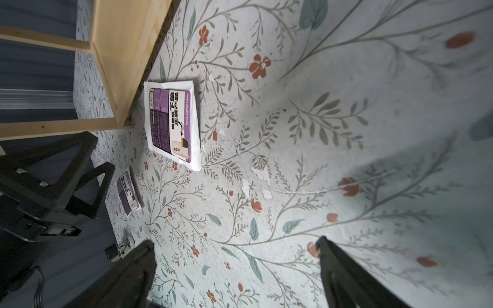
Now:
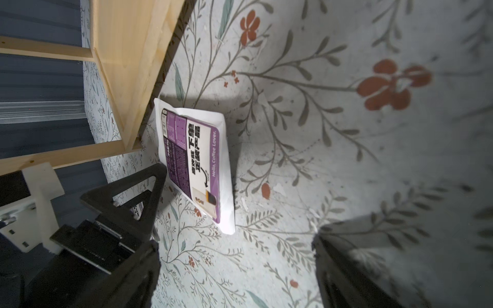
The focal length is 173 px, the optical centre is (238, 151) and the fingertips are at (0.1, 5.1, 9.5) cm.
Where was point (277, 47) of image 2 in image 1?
[217, 47]
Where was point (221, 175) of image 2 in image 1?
[191, 124]
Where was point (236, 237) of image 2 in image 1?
[199, 176]
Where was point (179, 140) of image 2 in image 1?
[163, 107]
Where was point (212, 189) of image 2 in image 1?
[185, 135]
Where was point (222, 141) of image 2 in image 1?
[192, 99]
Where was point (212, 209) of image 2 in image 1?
[185, 152]
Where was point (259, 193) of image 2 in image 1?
[212, 138]
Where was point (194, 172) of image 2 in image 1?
[173, 128]
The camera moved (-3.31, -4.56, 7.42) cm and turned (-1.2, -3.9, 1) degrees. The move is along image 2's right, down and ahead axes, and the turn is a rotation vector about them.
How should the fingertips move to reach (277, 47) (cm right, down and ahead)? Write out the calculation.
Same point in image 1: (217, 47)
Lens distortion: small
Corrected for the turn = (217, 47) rotated by (1.2, 3.9, -1) degrees = (227, 43)
Shift in x = 227 - 277 = -50 px
Pixels from centre = 227 - 238 = -11 px
Depth = (focal length * move right - pixels from centre * move ahead) / shift = (173 * (-3.31) - (-11) * 7.42) / (-50) = (-572.63 - (-81.62)) / (-50) = -491.01 / (-50) = 9.8 cm
Right of the camera: about 2.2 cm
Down from the camera: about -5.5 cm
Offset = (right, down, depth) - fingertips = (2.2, -5.5, 9.8) - (0.1, 5.1, 9.5) = (2.1, -10.6, 0.3) cm
Between the fingers? no
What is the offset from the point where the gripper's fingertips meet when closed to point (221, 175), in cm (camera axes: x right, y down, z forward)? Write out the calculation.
Same point in image 1: (191, 124)
Lens distortion: small, but non-square pixels can throw off triangulation
Depth by eye: about 13.5 cm
Right of the camera = (x - centre x) * depth / focal length = (221 - 238) * 13.5 / 173 = -1.3 cm
Down from the camera = (y - centre y) * depth / focal length = (175 - 151) * 13.5 / 173 = 1.9 cm
Offset = (right, down, depth) - fingertips = (-1.3, 1.9, 13.5) - (0.1, 5.1, 9.5) = (-1.4, -3.2, 4.0) cm
Between the fingers? no
